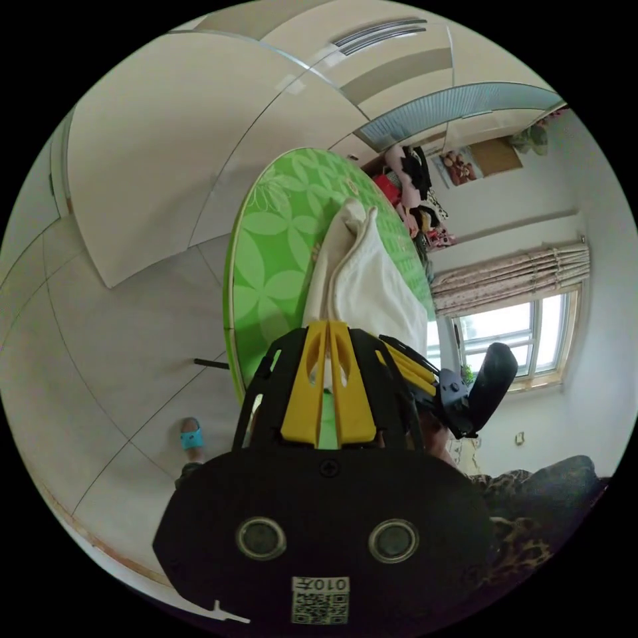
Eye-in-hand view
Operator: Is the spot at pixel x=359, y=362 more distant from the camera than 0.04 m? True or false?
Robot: True
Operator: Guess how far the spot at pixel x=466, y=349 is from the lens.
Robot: 2.45 m.
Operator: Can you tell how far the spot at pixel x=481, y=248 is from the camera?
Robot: Its depth is about 1.45 m.
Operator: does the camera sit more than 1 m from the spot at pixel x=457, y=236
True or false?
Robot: True
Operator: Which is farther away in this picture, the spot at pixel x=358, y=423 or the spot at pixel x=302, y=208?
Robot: That's the spot at pixel x=302, y=208.
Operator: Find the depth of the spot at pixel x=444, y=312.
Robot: I'd say 1.96 m.
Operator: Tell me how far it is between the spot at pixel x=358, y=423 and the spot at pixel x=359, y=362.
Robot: About 0.03 m apart.
